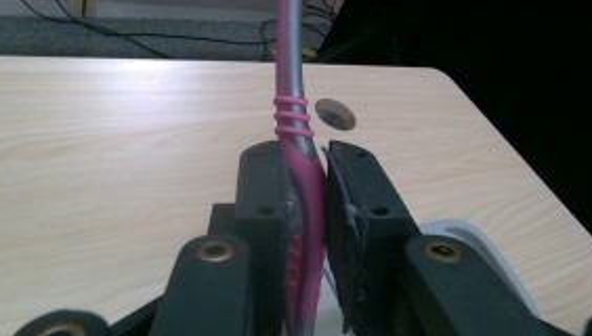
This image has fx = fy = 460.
1. Is distance camera to point 586,271 smaller than 200 millimetres? (Y/N)
N
2. Which of point 435,177 and point 30,257 is the camera farther from?
Point 435,177
3. So how far away from us is point 120,95 in this picture?
About 391 millimetres
4. Distance from camera to point 13,26 minus distance to point 479,169: what is it?
About 726 millimetres
5. What's the camera depth reading for point 389,64?
About 1539 millimetres
6. Can you measure point 120,95 to point 13,26?
About 1181 millimetres
